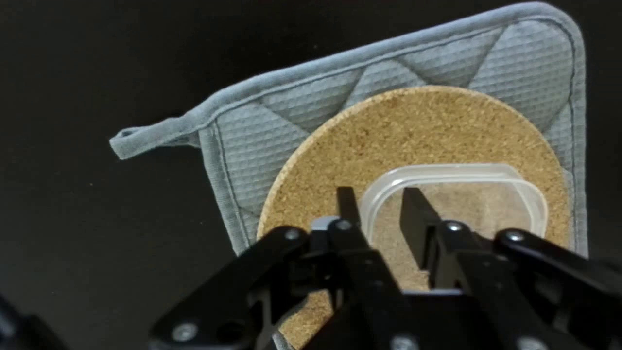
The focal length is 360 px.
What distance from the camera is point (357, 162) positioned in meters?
0.179

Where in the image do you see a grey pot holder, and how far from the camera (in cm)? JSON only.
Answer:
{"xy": [272, 141], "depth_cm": 17.9}

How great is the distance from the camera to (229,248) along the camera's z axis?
0.204m

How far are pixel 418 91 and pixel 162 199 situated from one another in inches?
5.60

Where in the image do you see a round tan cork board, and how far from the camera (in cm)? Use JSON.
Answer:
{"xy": [413, 126], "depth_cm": 17.8}

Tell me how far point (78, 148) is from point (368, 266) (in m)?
0.156

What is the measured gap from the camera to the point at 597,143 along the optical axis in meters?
0.214

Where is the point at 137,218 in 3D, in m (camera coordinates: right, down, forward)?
(-0.093, 0.022, 0.190)

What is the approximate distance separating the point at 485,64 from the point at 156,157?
0.573 ft

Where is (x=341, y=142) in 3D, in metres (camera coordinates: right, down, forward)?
(0.014, -0.017, 0.175)

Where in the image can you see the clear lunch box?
(461, 209)

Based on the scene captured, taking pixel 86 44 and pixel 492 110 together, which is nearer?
pixel 86 44

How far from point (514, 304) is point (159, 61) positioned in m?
0.167

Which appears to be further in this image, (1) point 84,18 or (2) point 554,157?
(2) point 554,157

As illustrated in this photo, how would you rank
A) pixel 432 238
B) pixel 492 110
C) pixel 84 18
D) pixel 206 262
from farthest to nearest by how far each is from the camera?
pixel 206 262 → pixel 492 110 → pixel 84 18 → pixel 432 238

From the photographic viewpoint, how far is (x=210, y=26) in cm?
16.5

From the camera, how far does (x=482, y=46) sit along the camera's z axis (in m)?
0.181

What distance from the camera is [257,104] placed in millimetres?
175

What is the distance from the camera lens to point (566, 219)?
20.6 centimetres

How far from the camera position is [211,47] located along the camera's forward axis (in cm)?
16.8
